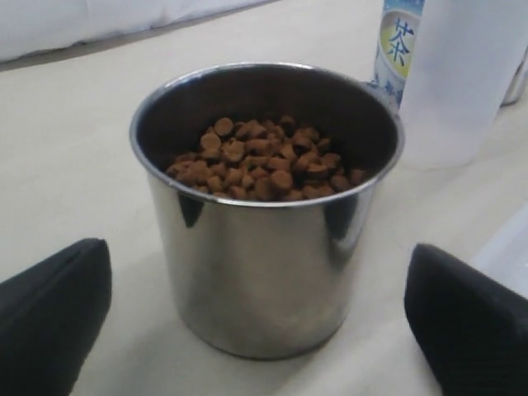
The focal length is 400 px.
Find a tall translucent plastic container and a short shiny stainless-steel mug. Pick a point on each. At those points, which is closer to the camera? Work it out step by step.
Tall translucent plastic container: pixel (470, 44), depth: about 18.8 cm
Short shiny stainless-steel mug: pixel (261, 270), depth: about 11.4 cm
Depths: 11.4 < 18.8
Closer to the camera: short shiny stainless-steel mug
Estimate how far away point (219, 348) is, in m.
0.15
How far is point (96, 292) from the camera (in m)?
0.11
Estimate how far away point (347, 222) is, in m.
0.11
